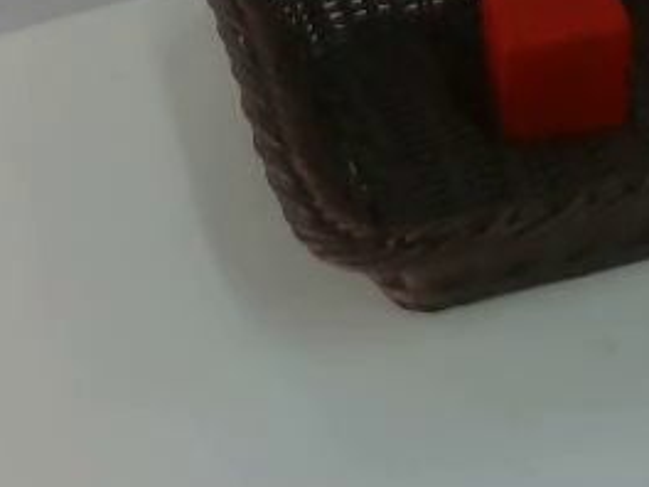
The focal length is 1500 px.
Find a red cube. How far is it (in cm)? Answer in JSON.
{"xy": [559, 35], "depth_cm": 56.1}
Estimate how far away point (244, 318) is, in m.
0.57
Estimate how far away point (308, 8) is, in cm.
62.0
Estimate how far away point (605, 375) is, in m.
0.55
